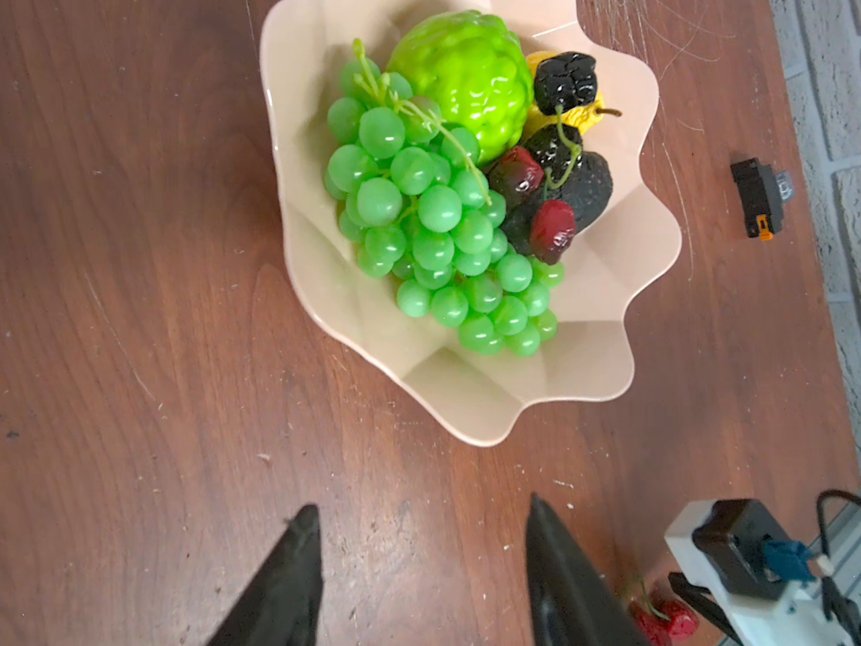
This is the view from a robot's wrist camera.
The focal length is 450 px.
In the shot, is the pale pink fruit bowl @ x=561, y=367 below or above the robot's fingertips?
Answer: The pale pink fruit bowl @ x=561, y=367 appears above the robot's fingertips in the shot.
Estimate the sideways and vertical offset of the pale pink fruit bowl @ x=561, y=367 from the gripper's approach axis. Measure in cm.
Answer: In the tool frame, pointing the fingers straight at the pale pink fruit bowl @ x=561, y=367 calls for a shift of 7.8 centimeters right and 7.3 centimeters down.
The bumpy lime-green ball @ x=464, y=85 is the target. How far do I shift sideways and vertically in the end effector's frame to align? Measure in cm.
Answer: Move the gripper 1.9 centimeters right and 6.4 centimeters up.
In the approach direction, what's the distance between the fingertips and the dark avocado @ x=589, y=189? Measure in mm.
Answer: Something like 186 millimeters.
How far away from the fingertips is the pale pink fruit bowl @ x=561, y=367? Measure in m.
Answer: Estimated at 0.176 meters.
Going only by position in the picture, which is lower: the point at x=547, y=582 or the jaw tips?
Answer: In the picture, the point at x=547, y=582 appears lower than the jaw tips.
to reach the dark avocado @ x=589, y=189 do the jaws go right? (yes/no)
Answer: yes
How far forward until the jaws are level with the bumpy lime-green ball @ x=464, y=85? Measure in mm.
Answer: Estimated 154 millimeters.
